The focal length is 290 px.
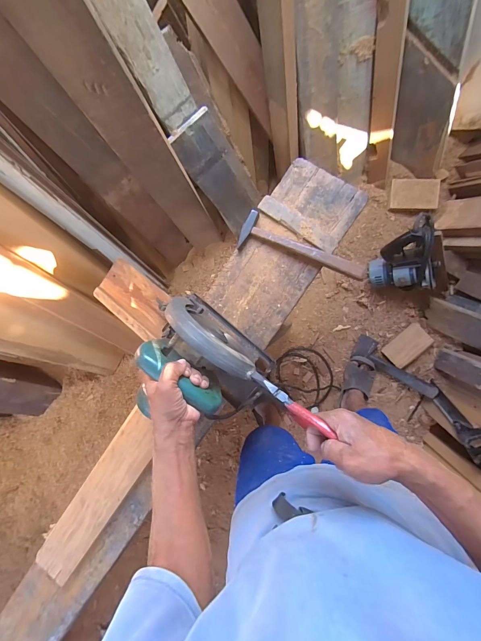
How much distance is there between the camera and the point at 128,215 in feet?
2.807

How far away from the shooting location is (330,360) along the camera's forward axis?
122.1 cm

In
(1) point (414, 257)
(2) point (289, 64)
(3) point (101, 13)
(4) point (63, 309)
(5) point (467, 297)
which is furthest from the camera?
(5) point (467, 297)

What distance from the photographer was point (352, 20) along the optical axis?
0.697 m

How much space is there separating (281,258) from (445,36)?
68.1cm

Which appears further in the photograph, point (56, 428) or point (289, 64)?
point (56, 428)

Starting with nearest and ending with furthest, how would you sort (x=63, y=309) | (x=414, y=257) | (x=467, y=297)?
1. (x=63, y=309)
2. (x=414, y=257)
3. (x=467, y=297)

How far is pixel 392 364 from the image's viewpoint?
114.2cm

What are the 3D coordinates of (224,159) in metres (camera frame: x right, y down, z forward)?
(-0.044, -0.455, 0.820)

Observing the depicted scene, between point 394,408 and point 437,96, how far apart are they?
105.9 centimetres

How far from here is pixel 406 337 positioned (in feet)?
3.737

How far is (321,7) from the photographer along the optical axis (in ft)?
2.078

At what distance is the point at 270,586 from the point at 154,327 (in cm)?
51.3

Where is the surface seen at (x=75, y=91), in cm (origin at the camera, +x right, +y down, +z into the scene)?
(-30.4, -42.2, 53.5)

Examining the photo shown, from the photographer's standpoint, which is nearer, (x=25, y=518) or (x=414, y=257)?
(x=414, y=257)

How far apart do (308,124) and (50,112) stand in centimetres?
64.2

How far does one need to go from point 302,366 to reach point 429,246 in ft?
2.068

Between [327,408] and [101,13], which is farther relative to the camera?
[327,408]

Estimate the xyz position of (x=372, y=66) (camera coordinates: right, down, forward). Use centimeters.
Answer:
(35.2, -67.5, 77.3)

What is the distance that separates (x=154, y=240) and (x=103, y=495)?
0.765 m

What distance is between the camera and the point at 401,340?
1146 mm

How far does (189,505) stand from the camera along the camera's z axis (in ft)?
1.272

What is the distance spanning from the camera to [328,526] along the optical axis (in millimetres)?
360
